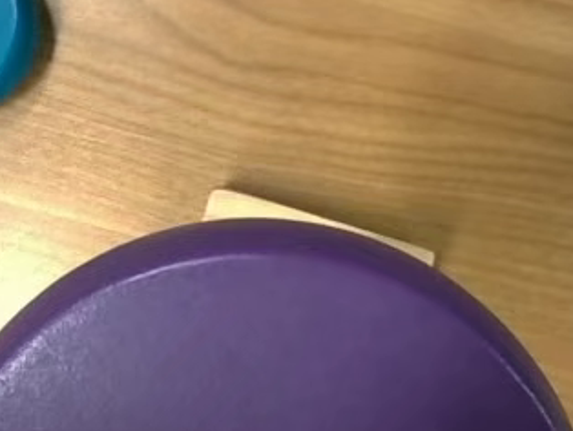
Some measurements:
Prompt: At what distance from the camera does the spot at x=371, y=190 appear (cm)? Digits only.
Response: 27.7

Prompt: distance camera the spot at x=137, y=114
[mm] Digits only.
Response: 274

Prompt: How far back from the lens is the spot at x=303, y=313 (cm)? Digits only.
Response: 6.7

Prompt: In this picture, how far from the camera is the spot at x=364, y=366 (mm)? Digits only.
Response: 68

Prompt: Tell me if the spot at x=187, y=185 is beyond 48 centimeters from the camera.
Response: no

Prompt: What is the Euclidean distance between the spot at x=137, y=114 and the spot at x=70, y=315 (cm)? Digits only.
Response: 21.7

